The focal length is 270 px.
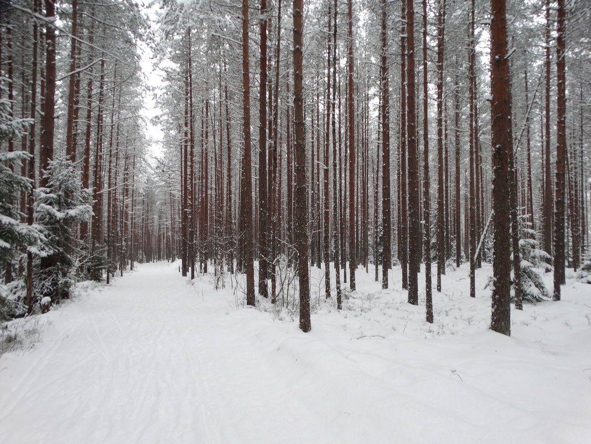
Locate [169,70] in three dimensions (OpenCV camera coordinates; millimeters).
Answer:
(-7705, -9279, 16734)

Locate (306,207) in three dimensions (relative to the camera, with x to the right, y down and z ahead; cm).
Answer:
(24, -32, 605)

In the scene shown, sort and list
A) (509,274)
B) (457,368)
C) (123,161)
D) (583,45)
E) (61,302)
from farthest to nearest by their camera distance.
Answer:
(123,161) → (583,45) → (61,302) → (509,274) → (457,368)

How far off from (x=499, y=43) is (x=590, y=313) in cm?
719

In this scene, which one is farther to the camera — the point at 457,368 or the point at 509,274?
the point at 509,274

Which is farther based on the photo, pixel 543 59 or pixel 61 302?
pixel 543 59

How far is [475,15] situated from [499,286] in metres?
12.4

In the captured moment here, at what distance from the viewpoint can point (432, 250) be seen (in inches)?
893

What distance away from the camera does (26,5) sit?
7172mm

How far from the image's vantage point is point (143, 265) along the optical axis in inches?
1515

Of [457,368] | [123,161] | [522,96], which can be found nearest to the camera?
[457,368]

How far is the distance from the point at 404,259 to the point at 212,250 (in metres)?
19.8

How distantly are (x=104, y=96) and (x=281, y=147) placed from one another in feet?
34.5

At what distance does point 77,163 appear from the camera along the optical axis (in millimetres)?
9094

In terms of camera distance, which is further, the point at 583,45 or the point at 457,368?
the point at 583,45

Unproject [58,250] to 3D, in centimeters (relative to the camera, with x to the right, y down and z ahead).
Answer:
(-724, 88, 834)

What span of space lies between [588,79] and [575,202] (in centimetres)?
1002

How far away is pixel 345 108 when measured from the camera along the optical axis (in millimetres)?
15367

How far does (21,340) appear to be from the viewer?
5074 millimetres

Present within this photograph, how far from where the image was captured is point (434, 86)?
13.7 m

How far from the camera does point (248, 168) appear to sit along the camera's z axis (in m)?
8.98

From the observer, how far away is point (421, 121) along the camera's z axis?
18672 mm

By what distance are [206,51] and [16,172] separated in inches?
367
